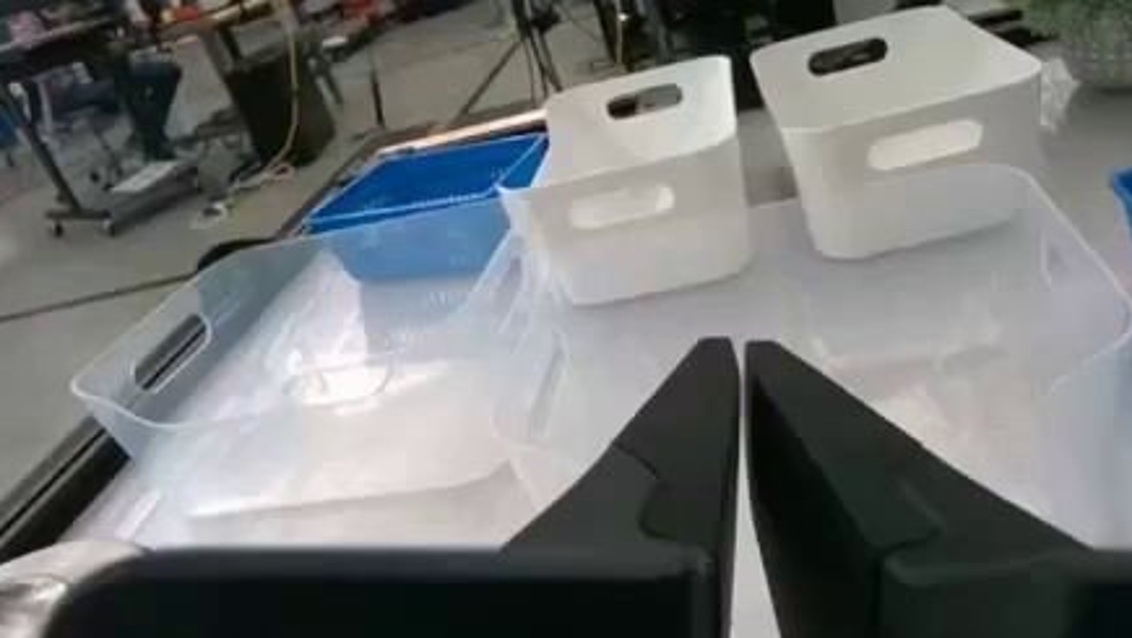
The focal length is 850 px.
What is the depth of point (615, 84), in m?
0.62
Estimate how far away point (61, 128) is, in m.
3.74
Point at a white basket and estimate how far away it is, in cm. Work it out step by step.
Position in the image: (953, 102)
Edge pixels: (789, 157), (1037, 96)
Apparent size = √((1037 - 789)² + (157 - 96)²) = 255 px
Physical size ≈ 13.5 cm
Distance from the camera = focal length · physical size / apparent size = 850 · 13.5 / 255 = 45.0 cm
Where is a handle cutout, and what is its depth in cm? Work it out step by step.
Position in the image: (925, 144)
Edge pixels: (867, 159), (983, 130)
Apparent size = √((983 - 867)² + (159 - 130)²) = 120 px
Physical size ≈ 6.4 cm
Distance from the camera = focal length · physical size / apparent size = 850 · 6.4 / 120 = 45.3 cm
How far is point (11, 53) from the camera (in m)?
3.55
